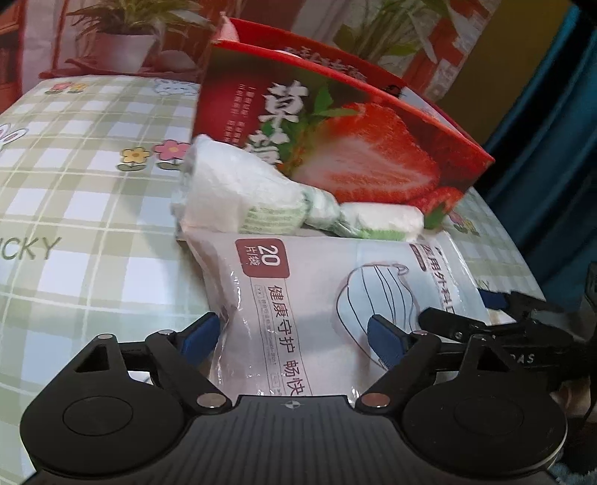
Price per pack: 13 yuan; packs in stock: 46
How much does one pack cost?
13 yuan

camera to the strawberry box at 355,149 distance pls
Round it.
21 cm.

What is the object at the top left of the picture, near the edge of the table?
It is a green leafy plant in a white pot, which looks like part of a printed backdrop.

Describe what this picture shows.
A black robotic gripper is in front of a pale plastic packet with Chinese writing, with crumpled white plastic and a red box with strawberries on it behind, all on a green and white checked tablecloth.

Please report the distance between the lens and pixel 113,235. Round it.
17 cm.

